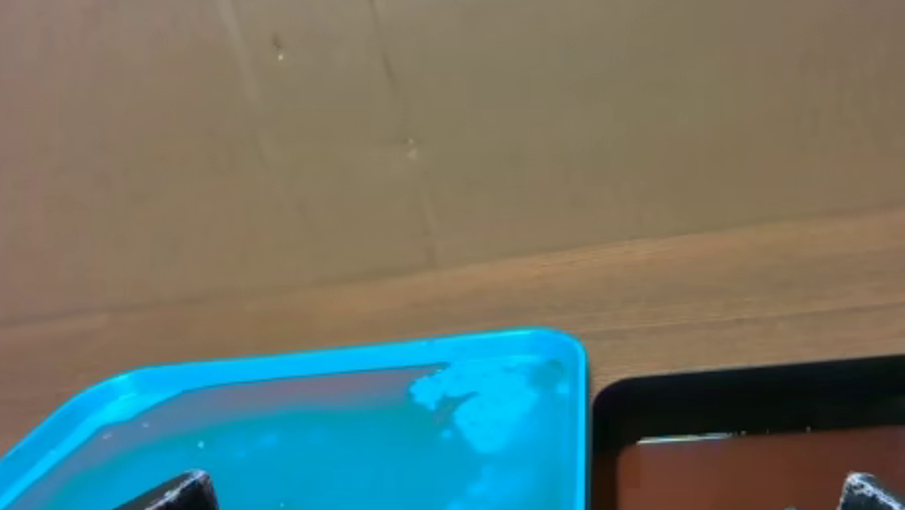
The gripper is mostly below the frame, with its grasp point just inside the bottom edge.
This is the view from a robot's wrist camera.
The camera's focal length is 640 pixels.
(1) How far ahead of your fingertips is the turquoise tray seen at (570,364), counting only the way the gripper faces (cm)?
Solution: About 30.4 cm
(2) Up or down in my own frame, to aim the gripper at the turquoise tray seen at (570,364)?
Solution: Down
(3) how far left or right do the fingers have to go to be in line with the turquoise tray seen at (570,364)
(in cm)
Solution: Right 3.0 cm
